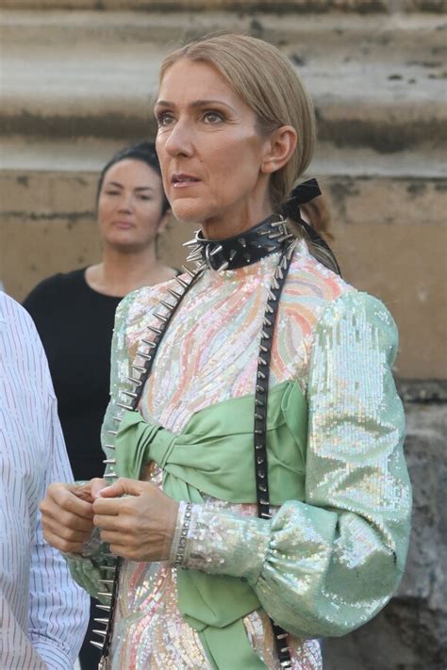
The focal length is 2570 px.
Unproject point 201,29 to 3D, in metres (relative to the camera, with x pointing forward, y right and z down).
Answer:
(8.70, -0.07, -1.03)

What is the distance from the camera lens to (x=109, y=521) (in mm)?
3899

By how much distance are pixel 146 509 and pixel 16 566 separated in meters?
0.72

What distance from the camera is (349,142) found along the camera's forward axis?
27.7 feet

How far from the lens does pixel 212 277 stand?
4462mm

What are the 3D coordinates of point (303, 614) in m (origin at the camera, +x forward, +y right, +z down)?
(3.85, 0.12, 0.42)

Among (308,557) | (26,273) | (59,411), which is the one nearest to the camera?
(308,557)

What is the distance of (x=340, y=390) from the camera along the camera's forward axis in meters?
3.95

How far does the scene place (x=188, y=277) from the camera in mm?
4608

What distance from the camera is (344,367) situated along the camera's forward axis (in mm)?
3969

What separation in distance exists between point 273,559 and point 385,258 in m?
4.39

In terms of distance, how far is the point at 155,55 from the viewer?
876 centimetres

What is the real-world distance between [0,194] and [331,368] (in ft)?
15.8

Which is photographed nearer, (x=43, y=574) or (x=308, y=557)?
(x=308, y=557)

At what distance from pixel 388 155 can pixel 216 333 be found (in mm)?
4179

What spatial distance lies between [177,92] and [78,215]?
4317mm

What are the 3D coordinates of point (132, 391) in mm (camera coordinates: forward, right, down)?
(4459, -158, 98)

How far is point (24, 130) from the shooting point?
884cm

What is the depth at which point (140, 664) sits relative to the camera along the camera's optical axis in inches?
160

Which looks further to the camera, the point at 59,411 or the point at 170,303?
the point at 59,411

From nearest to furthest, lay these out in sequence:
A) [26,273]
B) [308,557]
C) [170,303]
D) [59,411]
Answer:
[308,557]
[170,303]
[59,411]
[26,273]

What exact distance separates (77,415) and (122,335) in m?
2.69

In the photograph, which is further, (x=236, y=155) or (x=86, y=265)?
(x=86, y=265)
